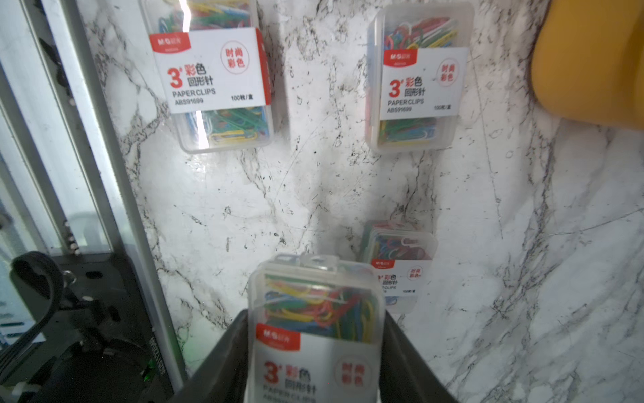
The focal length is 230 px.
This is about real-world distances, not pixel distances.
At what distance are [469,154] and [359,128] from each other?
90mm

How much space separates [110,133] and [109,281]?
9.9cm

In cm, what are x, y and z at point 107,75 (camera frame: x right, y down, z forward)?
(-11.7, -6.4, 12.8)

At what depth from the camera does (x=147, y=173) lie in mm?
149

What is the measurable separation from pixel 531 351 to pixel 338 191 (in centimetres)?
32.8

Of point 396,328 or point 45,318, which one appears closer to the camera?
point 396,328

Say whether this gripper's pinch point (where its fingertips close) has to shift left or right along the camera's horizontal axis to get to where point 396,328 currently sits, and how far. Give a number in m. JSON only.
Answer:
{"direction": "right", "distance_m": 0.030}

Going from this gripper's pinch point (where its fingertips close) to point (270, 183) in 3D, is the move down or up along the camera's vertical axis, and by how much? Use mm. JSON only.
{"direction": "up", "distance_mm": 59}

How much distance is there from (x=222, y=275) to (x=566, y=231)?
12.50 inches

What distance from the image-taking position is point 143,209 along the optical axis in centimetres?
15.7

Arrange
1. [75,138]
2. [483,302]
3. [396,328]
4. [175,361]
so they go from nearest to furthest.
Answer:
1. [396,328]
2. [75,138]
3. [175,361]
4. [483,302]

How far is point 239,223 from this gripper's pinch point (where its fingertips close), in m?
0.099

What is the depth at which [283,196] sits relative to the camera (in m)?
0.167

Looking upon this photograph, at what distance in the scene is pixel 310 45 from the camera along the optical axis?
13.5 cm

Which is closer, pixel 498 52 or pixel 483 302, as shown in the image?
pixel 498 52

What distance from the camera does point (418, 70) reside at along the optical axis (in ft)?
0.405

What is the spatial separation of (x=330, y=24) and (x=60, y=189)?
195mm

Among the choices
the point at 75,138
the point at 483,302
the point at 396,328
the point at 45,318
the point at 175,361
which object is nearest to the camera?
the point at 396,328

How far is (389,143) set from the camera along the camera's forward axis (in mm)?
139

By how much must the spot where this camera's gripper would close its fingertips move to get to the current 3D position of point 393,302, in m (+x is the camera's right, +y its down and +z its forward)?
(0.064, 0.030, 0.087)

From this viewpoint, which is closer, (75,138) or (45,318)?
(75,138)

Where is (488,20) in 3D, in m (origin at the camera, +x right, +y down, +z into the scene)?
(0.111, -0.103, 0.142)

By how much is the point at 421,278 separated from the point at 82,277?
9.80 inches

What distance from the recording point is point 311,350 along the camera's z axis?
3.06 inches

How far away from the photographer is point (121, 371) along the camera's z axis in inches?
6.97

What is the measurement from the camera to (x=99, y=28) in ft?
0.394

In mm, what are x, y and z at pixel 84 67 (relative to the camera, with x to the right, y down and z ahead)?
(-128, -66, 125)
